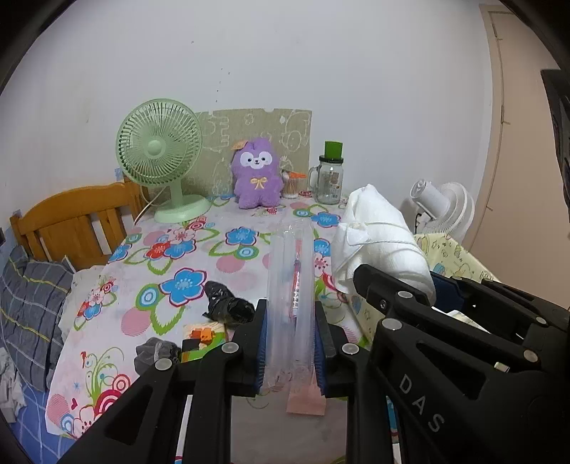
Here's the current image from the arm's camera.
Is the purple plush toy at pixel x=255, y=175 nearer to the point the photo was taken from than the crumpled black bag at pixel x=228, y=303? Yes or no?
no
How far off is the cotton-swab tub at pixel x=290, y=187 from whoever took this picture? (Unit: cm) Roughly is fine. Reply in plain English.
The cotton-swab tub at pixel x=290, y=187 lies at roughly 65 cm from the camera.
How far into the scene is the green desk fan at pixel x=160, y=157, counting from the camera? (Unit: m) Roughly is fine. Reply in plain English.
Looking through the camera, the green desk fan at pixel x=160, y=157 is about 0.39 m away.
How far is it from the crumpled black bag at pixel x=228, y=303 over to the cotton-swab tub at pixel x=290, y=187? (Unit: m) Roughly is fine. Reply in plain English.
The straight-line distance between the crumpled black bag at pixel x=228, y=303 and the cotton-swab tub at pixel x=290, y=187 is 0.49 m.
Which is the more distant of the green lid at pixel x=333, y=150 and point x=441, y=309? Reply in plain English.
Comparing how far the green lid at pixel x=333, y=150 and point x=441, y=309 are from the camera, the farther is the green lid at pixel x=333, y=150.
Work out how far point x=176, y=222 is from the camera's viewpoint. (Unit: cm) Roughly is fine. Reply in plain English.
From the viewpoint of this photo, point x=176, y=222 is 52 cm away.
